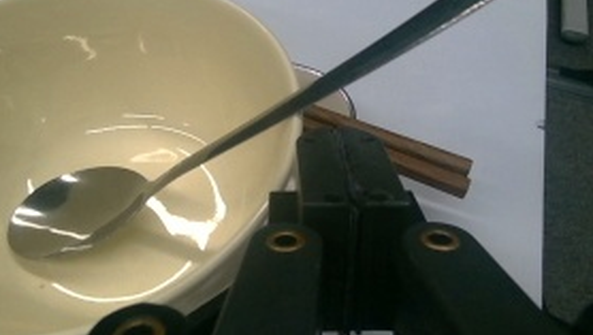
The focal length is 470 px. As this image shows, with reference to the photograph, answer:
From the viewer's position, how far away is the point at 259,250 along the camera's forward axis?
68mm

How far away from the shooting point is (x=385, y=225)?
0.078m

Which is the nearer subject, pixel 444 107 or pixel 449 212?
pixel 449 212

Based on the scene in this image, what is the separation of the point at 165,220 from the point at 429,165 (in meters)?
0.096

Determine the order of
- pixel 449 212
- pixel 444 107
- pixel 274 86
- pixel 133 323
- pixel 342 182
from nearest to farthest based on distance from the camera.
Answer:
1. pixel 133 323
2. pixel 342 182
3. pixel 274 86
4. pixel 449 212
5. pixel 444 107

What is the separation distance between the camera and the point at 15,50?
0.501 feet

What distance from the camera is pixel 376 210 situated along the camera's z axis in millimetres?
77

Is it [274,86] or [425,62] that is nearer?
[274,86]

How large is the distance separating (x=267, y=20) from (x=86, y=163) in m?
0.128

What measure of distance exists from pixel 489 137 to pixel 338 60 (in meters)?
0.082

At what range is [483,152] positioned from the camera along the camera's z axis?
0.668ft

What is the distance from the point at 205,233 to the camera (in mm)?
163

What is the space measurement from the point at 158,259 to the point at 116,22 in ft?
0.275

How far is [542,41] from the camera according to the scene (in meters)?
0.247

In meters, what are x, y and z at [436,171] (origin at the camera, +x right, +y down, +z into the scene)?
(0.050, 0.001, 0.165)

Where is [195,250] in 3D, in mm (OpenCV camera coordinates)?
(-34, 28, 159)

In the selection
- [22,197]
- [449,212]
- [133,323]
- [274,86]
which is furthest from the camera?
[449,212]

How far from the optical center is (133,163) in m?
0.174

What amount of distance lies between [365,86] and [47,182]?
0.468 ft

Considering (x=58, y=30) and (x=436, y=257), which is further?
(x=58, y=30)

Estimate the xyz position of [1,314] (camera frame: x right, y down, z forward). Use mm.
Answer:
(-81, 40, 129)

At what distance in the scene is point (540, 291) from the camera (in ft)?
0.551

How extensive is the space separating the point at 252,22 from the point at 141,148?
6.8cm
